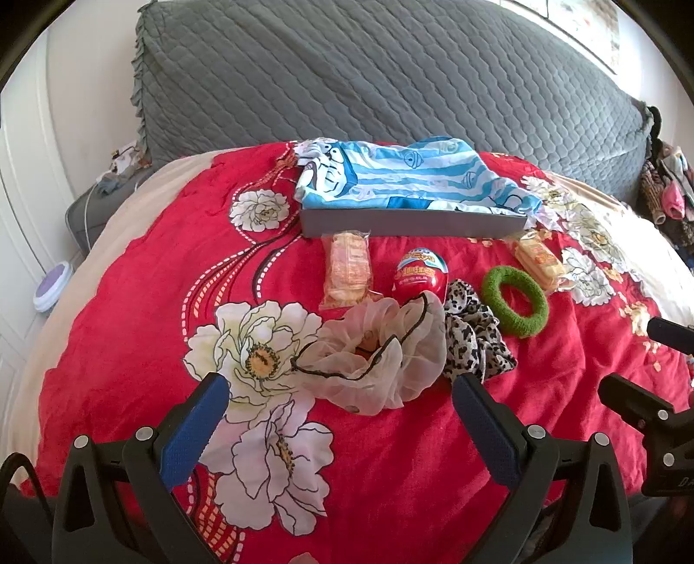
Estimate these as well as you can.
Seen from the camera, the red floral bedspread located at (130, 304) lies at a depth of 21 cm.
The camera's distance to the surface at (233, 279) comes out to 25 cm.
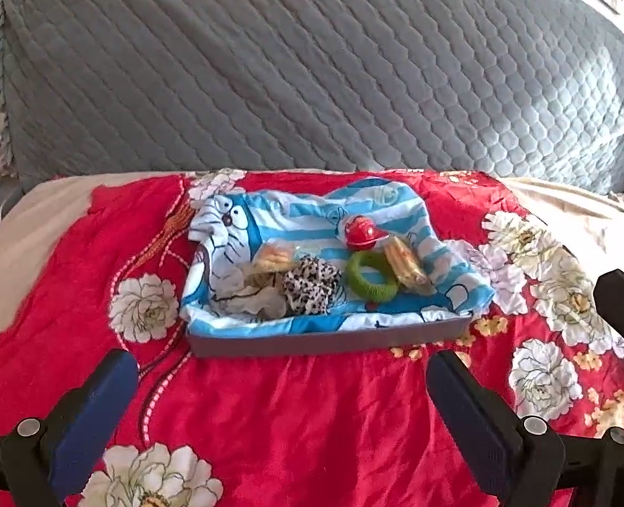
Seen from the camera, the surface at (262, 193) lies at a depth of 49 cm.
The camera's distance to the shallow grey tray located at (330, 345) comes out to 34 cm.
